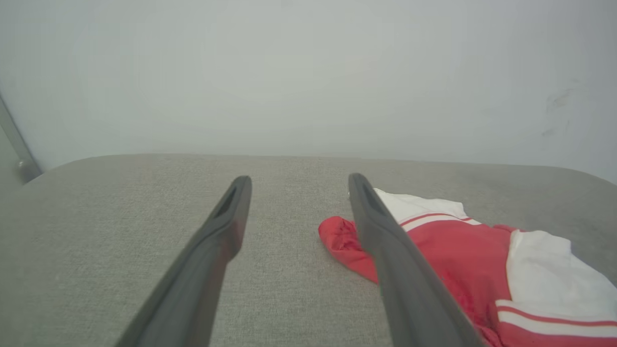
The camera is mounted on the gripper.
Q: If I drew a straight line from the garment at (459, 252) to point (53, 43), how long would it be, in m? Just the number.
A: 0.793
Q: Give me the range from the camera to the garment at (459, 252). Answer in m. Just the number.
A: 0.216
Q: how far away is point (53, 43) from the camera in this shot
Answer in m. Just the number.
A: 0.475
Q: In the actual world, point (237, 150) is how far from point (214, 25), in m? Just the number.
A: 0.281
Q: Compared with point (440, 160), is point (481, 37) closer to the camera? Write 1 for yes and 0 for no.
A: 1
Q: Check which of point (80, 304) and point (158, 108) is farther from the camera.
A: point (158, 108)
Q: Of point (237, 150) and point (214, 25), which is a longer way from the camera?
A: point (237, 150)
